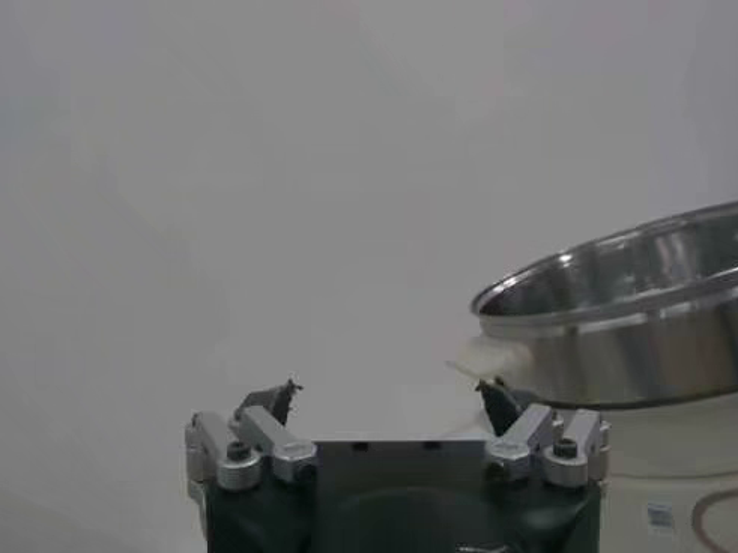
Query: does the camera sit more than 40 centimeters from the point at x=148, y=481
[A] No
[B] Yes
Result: [B]
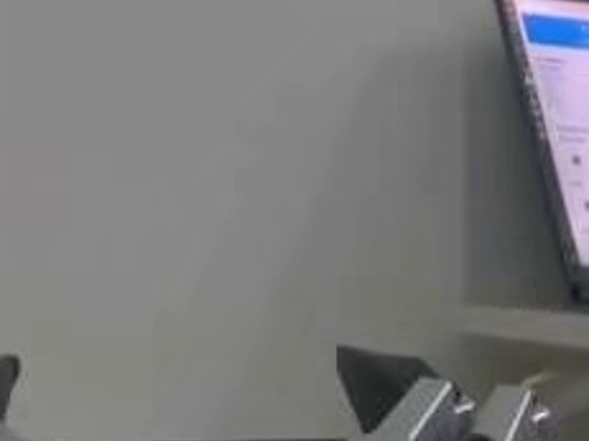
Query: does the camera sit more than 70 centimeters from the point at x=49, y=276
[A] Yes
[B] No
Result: [B]
